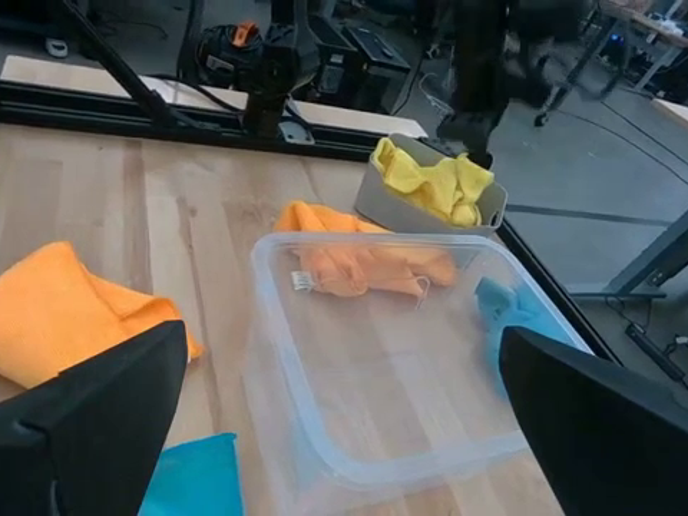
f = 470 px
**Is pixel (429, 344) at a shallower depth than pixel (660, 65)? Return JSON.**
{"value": true}

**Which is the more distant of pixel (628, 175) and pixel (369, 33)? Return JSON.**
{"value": "pixel (628, 175)"}

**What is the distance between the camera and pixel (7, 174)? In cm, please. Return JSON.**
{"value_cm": 48.5}

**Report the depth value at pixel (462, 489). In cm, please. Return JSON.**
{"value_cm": 41.9}

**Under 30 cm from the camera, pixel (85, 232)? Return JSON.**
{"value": false}

